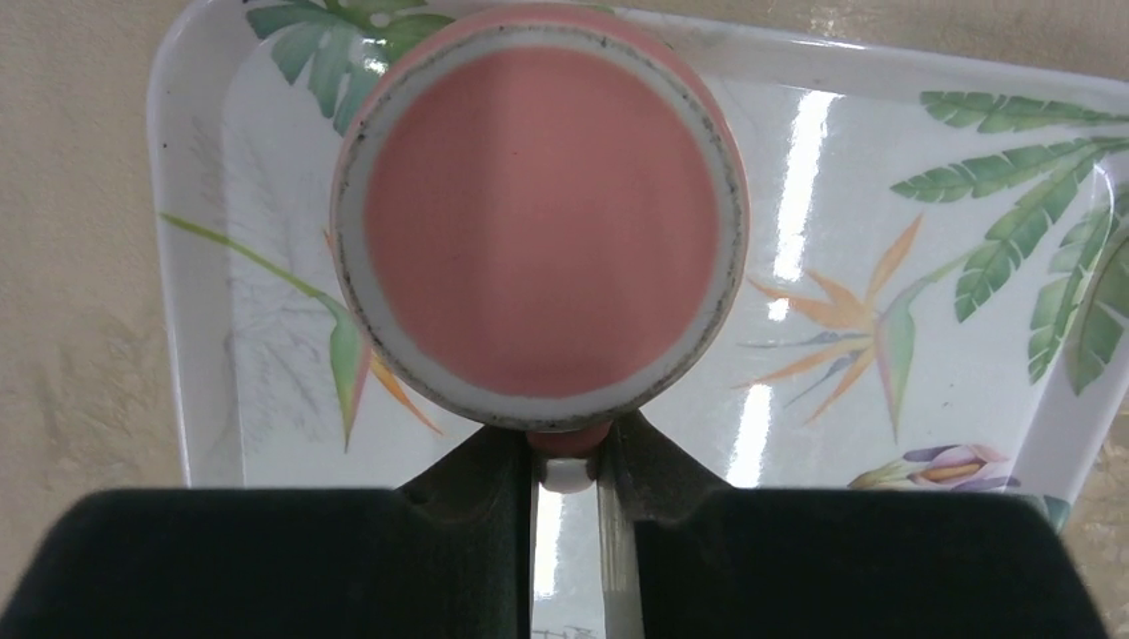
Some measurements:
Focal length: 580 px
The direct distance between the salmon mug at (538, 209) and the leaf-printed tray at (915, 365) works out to 17.2 centimetres.
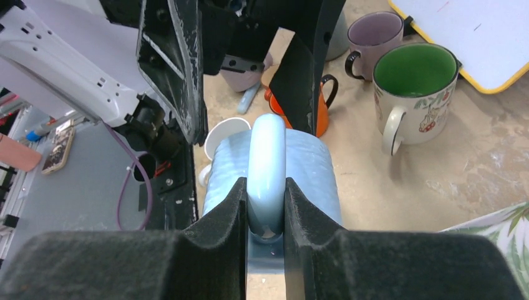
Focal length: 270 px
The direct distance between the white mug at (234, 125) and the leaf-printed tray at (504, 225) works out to 39.8 centimetres.
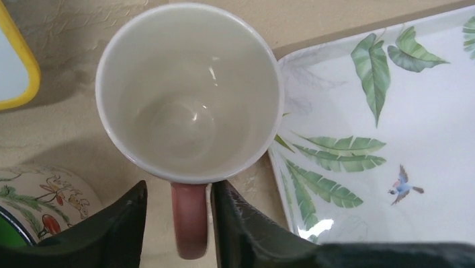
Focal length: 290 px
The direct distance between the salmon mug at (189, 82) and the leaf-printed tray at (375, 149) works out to 17.7 centimetres.
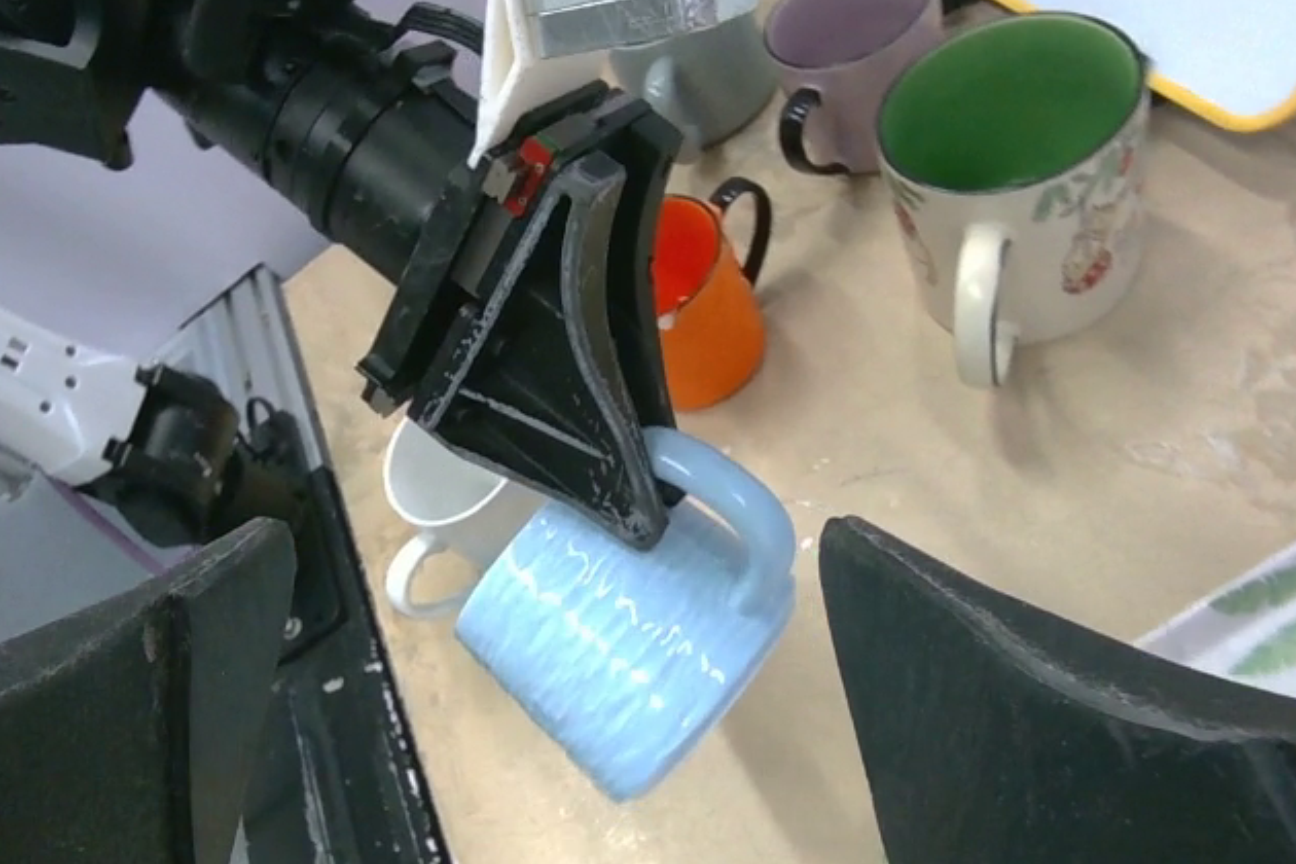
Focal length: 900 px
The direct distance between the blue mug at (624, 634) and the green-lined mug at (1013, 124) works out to 30.7 centimetres.
